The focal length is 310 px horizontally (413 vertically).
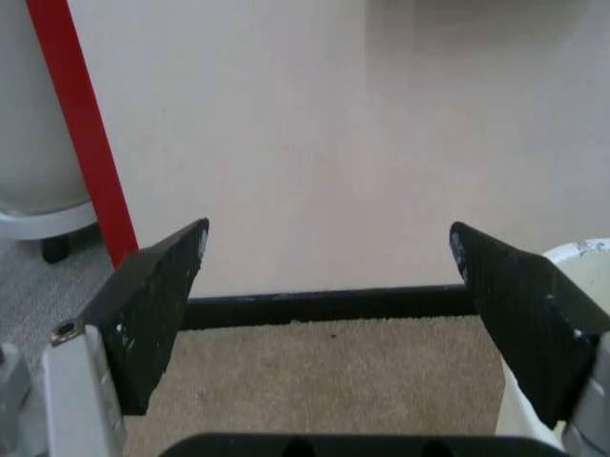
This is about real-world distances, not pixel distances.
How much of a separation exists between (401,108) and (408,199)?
0.368 feet

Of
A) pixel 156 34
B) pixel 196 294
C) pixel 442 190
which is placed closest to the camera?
pixel 156 34

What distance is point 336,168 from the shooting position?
0.473 meters

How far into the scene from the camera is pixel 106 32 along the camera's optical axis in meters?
0.406

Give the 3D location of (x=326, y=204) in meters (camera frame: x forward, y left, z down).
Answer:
(0.497, -0.039, -0.031)

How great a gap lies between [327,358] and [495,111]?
0.386 meters

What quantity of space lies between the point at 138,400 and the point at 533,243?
2.022 ft

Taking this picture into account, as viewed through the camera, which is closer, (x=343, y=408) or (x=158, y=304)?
(x=158, y=304)

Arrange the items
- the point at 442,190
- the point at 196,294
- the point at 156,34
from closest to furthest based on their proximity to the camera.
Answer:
the point at 156,34 → the point at 442,190 → the point at 196,294

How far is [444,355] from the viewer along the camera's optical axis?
1.732 feet

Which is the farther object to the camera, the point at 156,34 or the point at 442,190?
the point at 442,190

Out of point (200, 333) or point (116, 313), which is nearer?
point (116, 313)

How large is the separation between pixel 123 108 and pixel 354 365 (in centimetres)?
46.9

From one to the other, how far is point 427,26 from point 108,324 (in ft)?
1.445

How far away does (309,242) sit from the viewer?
526mm

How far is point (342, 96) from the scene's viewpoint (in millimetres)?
432

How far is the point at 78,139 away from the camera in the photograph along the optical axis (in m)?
0.613

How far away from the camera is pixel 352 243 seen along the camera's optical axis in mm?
524

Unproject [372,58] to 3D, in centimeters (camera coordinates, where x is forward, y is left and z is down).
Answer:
(41.2, -9.3, -17.2)

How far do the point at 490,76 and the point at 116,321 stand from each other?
489 mm

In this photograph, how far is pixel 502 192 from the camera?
19.03 inches

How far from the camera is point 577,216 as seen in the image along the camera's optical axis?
49.5 cm

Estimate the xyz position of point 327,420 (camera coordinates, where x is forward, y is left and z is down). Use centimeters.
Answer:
(45.9, -3.7, 21.3)
